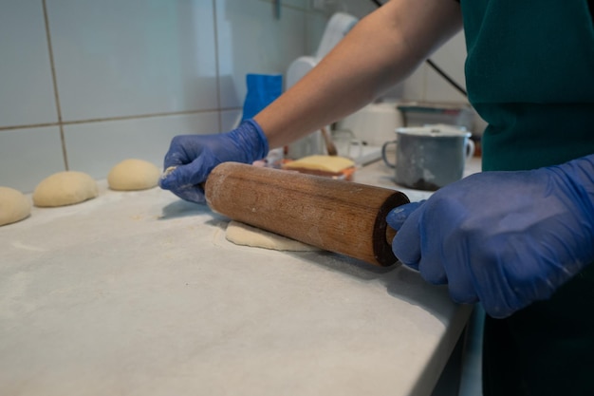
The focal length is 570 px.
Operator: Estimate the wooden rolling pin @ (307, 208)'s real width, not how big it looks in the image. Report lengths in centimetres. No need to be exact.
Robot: Roughly 8 centimetres
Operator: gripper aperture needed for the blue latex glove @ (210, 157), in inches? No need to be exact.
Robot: Roughly 4 inches
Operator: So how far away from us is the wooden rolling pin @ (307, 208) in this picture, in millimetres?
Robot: Roughly 647 millimetres
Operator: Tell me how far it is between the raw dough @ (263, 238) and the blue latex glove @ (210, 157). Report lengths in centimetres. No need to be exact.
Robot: Roughly 18 centimetres
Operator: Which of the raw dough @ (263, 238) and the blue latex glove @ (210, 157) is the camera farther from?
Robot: The blue latex glove
